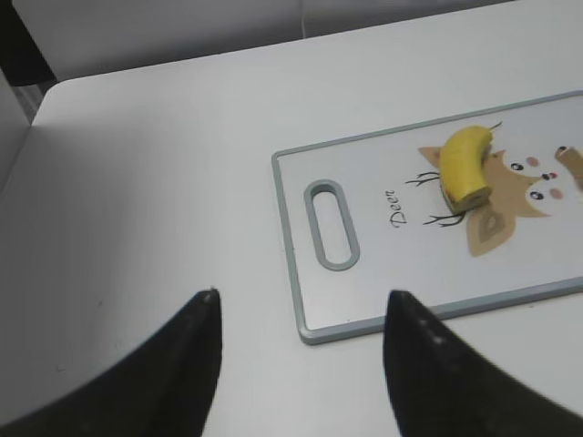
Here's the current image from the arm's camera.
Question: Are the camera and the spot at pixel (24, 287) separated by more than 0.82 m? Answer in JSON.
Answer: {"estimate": false}

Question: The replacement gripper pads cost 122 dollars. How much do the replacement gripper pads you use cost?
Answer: They cost 122 dollars.

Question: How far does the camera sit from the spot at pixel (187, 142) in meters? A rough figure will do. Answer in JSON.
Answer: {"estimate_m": 0.52}

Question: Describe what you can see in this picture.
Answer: A white board with a grey rim, a slotted handle and a cartoon animal print lies on a white surface with a yellow banana-like object on top, and two dark gripper fingers show at the bottom.

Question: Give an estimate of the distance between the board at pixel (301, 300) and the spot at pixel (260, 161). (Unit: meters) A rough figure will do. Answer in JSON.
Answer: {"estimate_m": 0.18}

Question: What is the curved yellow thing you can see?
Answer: It looks like a banana, possibly a toy one.

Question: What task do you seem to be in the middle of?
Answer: I seem to be reaching toward a board on a table, perhaps to pick up or move the item lying on it.

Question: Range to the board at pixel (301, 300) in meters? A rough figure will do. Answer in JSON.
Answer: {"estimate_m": 0.37}

